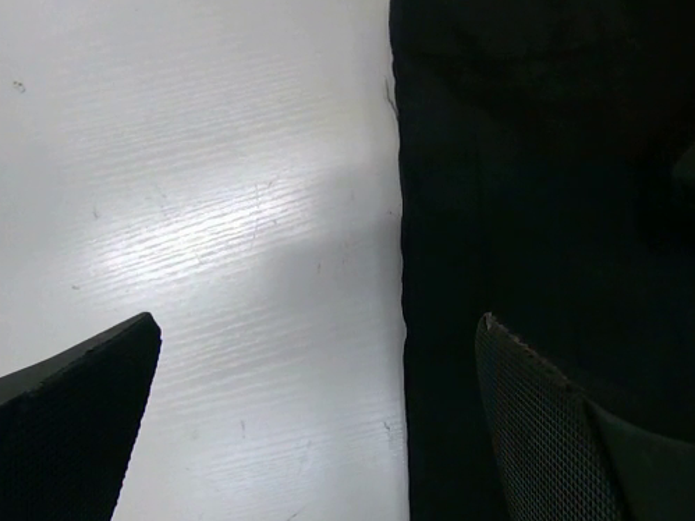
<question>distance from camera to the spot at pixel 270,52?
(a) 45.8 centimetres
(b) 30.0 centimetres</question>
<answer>b</answer>
